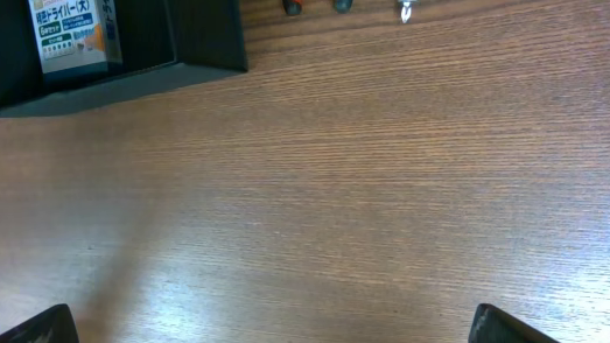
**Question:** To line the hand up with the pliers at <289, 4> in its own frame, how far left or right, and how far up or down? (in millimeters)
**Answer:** Right: 7 millimeters / up: 77 millimeters

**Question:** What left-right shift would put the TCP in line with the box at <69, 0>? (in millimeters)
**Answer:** Left: 172 millimeters

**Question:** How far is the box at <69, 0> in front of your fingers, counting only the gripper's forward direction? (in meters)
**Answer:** 0.269 meters

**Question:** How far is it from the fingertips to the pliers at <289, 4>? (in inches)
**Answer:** 8.9 inches

